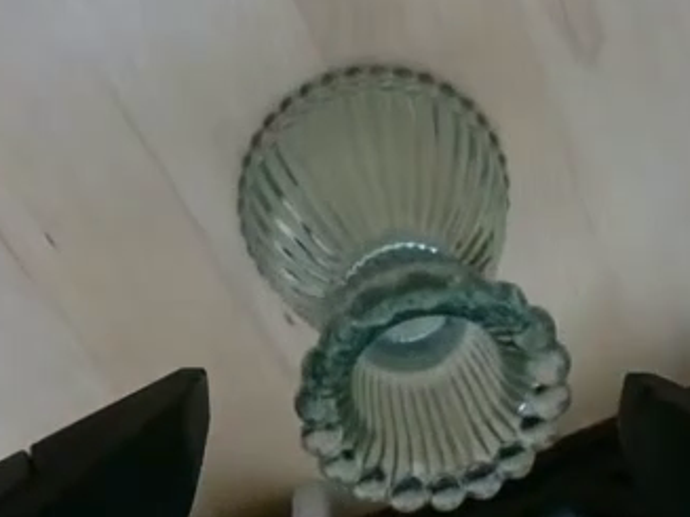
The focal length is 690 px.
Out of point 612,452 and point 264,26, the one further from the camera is point 612,452.
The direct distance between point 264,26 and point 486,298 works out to 9.5 cm.
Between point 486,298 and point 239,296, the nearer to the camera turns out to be point 486,298.
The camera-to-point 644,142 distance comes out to 18.2 cm.
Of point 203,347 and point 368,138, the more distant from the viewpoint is point 203,347.
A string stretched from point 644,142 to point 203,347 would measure 13.2 cm.
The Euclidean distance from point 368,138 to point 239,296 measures 6.1 cm.
